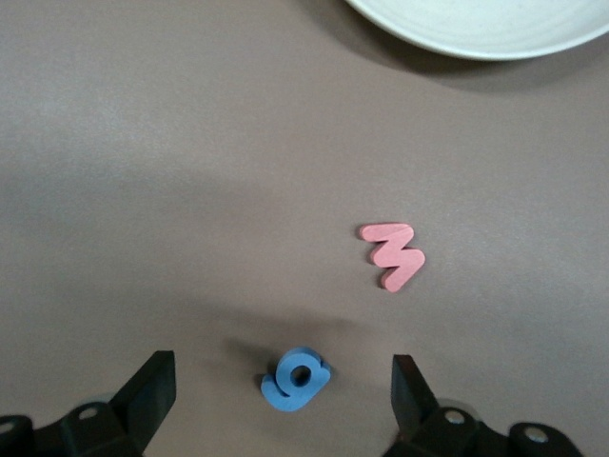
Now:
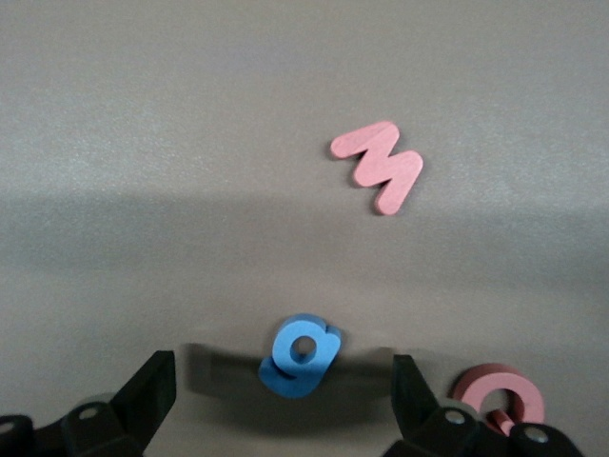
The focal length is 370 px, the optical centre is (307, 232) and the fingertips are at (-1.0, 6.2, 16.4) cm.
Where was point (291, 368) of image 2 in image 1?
[288, 388]
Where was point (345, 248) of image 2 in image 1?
[351, 306]
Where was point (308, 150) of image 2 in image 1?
[344, 228]
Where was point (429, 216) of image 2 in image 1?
[418, 298]
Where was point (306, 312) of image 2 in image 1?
[308, 347]
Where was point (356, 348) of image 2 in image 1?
[340, 383]
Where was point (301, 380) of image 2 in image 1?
[293, 398]
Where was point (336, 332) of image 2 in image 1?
[328, 368]
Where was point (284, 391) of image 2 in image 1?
[278, 404]
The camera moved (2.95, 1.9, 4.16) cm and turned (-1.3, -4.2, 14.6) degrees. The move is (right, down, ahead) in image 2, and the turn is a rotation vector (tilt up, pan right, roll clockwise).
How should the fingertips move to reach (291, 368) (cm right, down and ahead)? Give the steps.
Same point in image 1: (288, 388)
Lens distortion: small
Corrected for the turn = (288, 388) rotated by (1.3, 4.2, -14.6) degrees = (354, 375)
Disparity in x = 354 − 291 = 63 px
Pixels from centre = 354 − 307 = 47 px
Depth = (focal length × move right − pixels from centre × move ahead) / disparity = (370 × 2.95 − 47 × 4.16) / 63 = (1091.5 − 195.52) / 63 = 895.98 / 63 = 14.2 cm
Right of the camera = (x − centre x) × depth / focal length = (291 − 307) × 14.2 / 370 = -0.6 cm
Down from the camera = (y − centre y) × depth / focal length = (368 − 232) × 14.2 / 370 = 5.2 cm
Offset = (right, down, depth) − fingertips = (-0.6, 5.2, 14.2) − (-1.0, 6.2, 16.4) = (0.4, -1.0, -2.2) cm
Between the fingers? maybe
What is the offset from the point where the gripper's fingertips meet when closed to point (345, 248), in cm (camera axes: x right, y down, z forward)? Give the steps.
Same point in image 1: (351, 306)
Lens distortion: small
Corrected for the turn = (351, 306) rotated by (1.3, 4.2, -14.6) degrees = (395, 281)
Disparity in x = 395 − 345 = 50 px
Pixels from centre = 395 − 307 = 88 px
Depth = (focal length × move right − pixels from centre × move ahead) / disparity = (370 × 2.95 − 88 × 4.16) / 50 = (1091.5 − 366.08) / 50 = 725.42 / 50 = 14.5 cm
Right of the camera = (x − centre x) × depth / focal length = (345 − 307) × 14.5 / 370 = 1.5 cm
Down from the camera = (y − centre y) × depth / focal length = (248 − 232) × 14.5 / 370 = 0.6 cm
Offset = (right, down, depth) − fingertips = (1.5, 0.6, 14.5) − (-1.0, 6.2, 16.4) = (2.5, -5.6, -1.9) cm
Between the fingers? no
